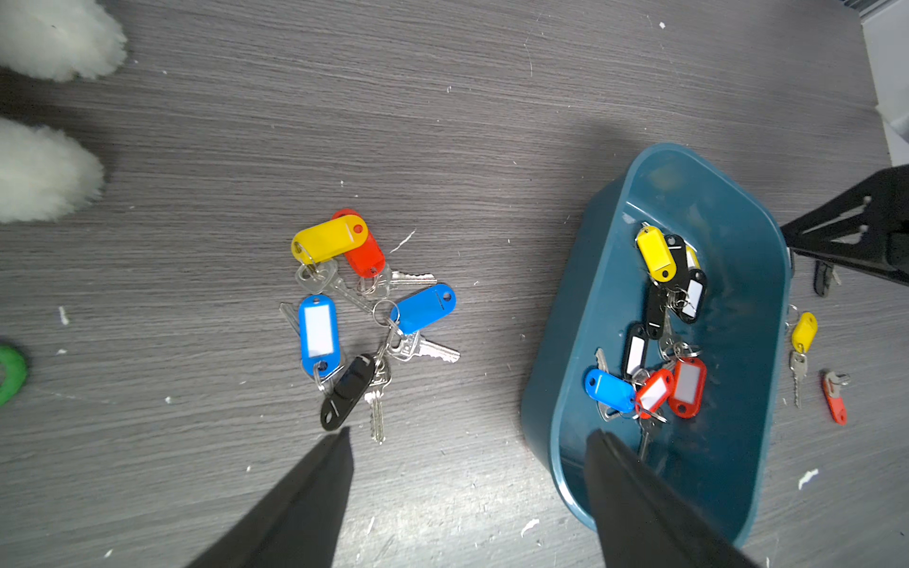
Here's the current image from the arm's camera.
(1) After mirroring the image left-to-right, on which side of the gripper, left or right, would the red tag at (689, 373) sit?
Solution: left
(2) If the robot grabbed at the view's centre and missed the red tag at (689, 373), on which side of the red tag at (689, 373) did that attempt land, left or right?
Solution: left
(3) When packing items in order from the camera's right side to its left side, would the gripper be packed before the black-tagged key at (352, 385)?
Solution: yes
